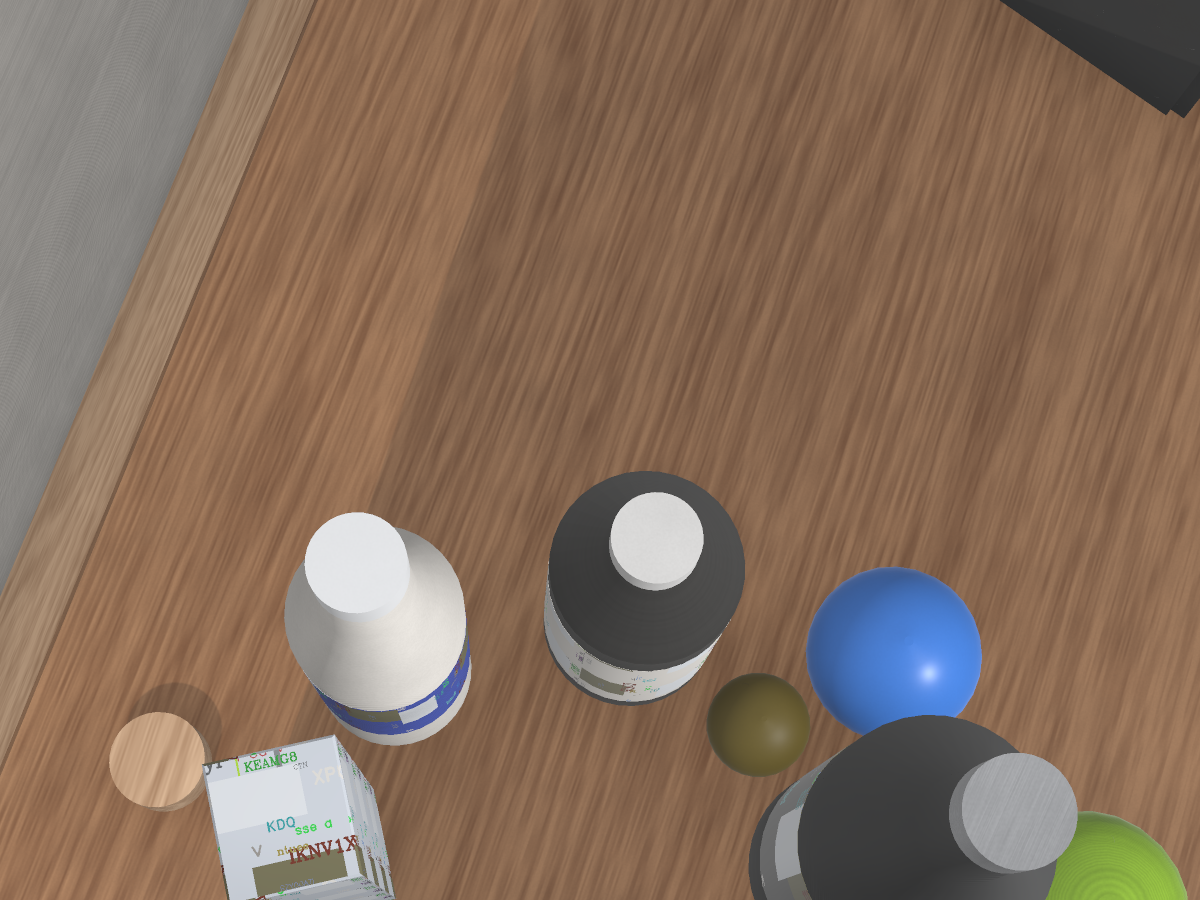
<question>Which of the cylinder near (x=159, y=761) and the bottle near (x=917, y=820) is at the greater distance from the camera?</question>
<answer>cylinder</answer>
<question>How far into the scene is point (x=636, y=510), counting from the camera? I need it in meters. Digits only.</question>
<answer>0.716</answer>
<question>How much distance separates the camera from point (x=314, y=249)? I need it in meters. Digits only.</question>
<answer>0.911</answer>
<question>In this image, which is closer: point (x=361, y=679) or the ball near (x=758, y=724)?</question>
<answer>point (x=361, y=679)</answer>
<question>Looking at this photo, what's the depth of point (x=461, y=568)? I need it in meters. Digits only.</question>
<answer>0.882</answer>
